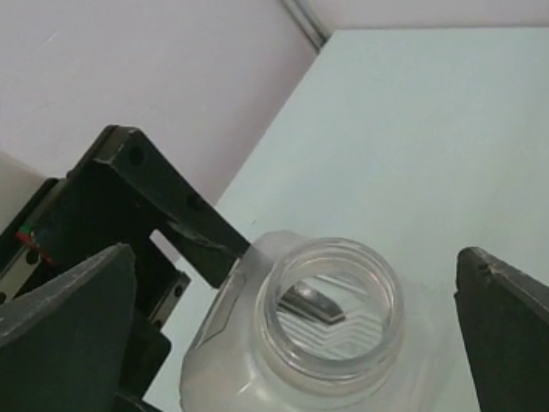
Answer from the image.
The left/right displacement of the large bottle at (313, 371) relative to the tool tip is 0.5 cm right.
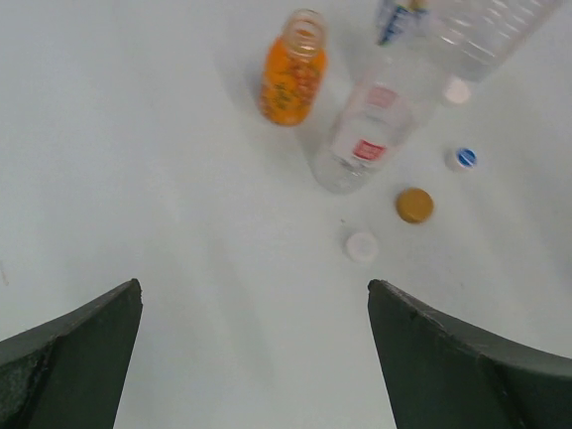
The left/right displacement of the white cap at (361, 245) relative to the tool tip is 11.2 cm right.
